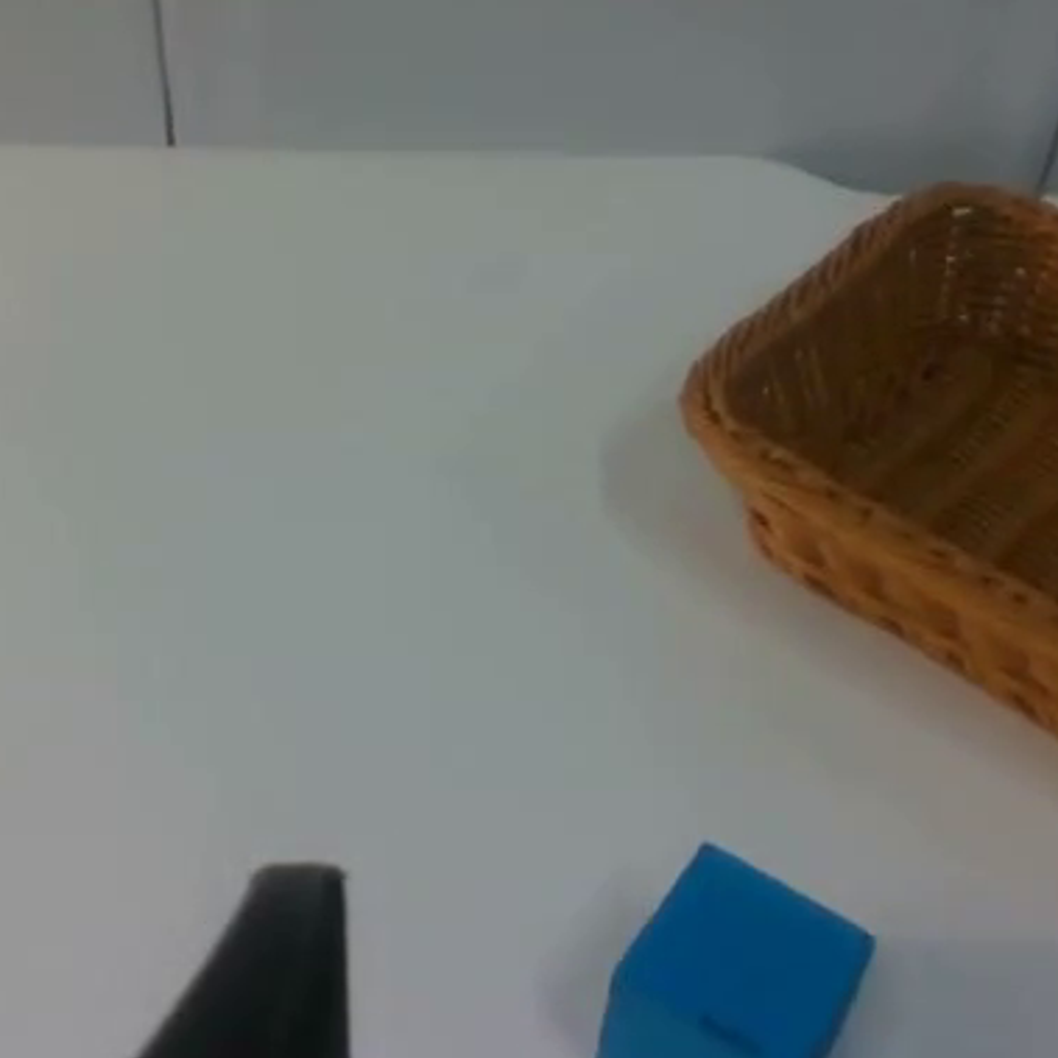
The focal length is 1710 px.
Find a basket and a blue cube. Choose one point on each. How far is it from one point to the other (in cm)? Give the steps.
Basket: pixel (889, 579), depth ≈ 53.9 cm
Blue cube: pixel (732, 989), depth ≈ 42.3 cm
Difference in the image plane ≈ 12.0 cm
Depth difference = 53.9 - 42.3 = 11.6 cm
Total distance = √(difference in the image plane² + depth difference²) = √(12.0² + 11.6²) = 16.7 cm
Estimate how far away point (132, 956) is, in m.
0.479
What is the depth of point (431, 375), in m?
0.662
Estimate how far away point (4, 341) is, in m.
0.670
